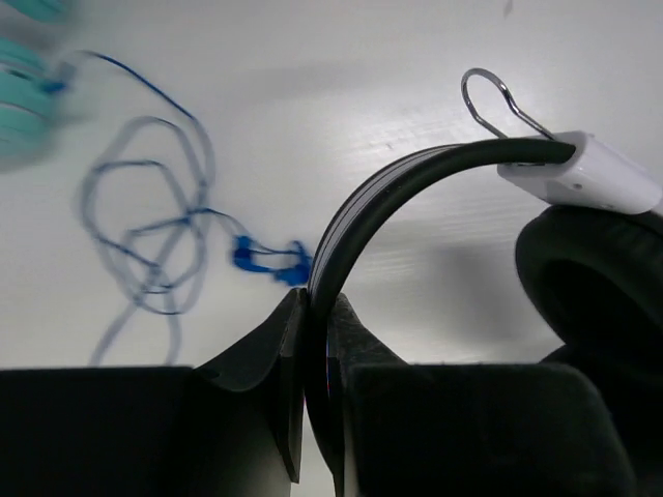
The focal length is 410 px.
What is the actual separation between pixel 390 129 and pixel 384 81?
0.109 ft

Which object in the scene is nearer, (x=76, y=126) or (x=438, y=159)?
(x=438, y=159)

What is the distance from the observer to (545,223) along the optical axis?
16.1cm

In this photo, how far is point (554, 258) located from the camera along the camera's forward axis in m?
0.162

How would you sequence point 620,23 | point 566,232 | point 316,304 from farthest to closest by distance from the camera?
point 620,23, point 566,232, point 316,304

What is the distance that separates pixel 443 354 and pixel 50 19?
0.355 m

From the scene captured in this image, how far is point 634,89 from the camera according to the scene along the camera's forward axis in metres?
0.276

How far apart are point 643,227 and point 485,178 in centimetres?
15.3

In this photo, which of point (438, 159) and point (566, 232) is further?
point (566, 232)

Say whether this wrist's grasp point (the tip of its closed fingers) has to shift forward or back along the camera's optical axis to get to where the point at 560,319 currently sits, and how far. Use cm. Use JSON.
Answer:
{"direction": "forward", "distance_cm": 3.1}

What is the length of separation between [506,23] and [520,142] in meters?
0.201

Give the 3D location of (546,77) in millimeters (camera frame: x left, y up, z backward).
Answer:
(-146, 122, -277)

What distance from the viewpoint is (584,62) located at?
10.84 inches

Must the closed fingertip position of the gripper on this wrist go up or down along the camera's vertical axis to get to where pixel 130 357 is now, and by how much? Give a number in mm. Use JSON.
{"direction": "down", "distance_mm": 60}

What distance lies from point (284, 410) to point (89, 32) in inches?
12.46

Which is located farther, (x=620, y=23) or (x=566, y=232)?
(x=620, y=23)

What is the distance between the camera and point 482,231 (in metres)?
0.286

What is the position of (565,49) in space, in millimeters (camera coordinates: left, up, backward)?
(-158, 141, -275)

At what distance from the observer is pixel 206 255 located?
290 millimetres

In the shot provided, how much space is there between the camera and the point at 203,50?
0.913 feet

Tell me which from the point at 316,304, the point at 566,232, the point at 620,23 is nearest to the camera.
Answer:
the point at 316,304

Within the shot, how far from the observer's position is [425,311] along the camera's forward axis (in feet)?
0.955

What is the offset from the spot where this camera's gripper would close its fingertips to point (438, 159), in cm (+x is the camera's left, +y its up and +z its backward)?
(-3.8, 4.6, 2.4)

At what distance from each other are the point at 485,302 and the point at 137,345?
0.837 feet

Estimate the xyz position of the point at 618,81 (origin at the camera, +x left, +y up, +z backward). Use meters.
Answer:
(-0.196, 0.119, -0.276)

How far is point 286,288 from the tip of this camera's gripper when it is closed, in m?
0.145

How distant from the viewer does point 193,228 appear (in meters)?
0.288
